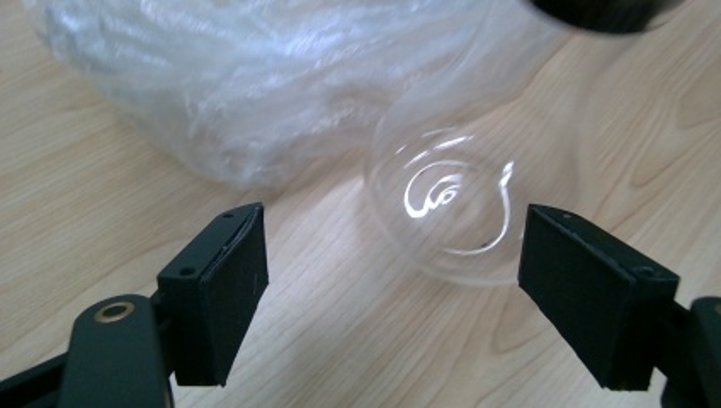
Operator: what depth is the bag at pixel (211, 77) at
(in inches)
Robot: I'd estimate 5.4 in.
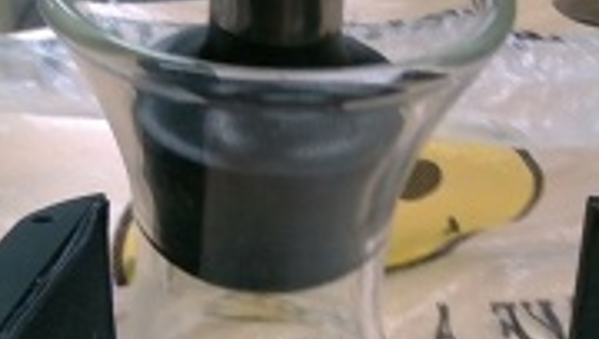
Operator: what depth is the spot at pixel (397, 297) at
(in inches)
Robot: I'd estimate 9.0 in.
